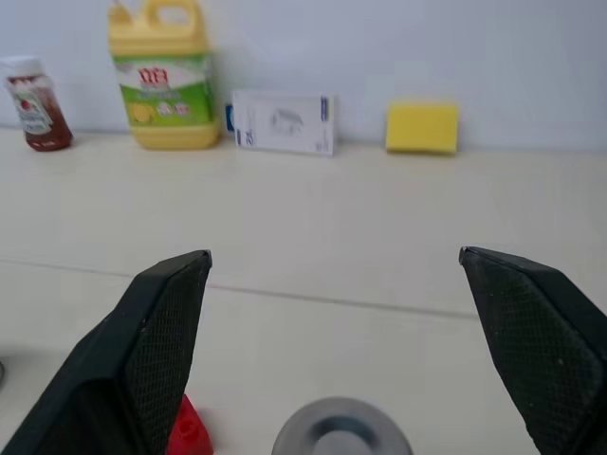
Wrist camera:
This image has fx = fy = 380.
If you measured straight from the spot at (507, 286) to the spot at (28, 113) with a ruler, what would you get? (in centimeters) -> Estimated: 79.1 centimeters.
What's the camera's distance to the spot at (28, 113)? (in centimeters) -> Approximately 64.9 centimeters.
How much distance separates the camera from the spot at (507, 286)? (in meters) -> Estimated at 0.081 meters.
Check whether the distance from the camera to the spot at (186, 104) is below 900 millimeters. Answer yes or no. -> Yes
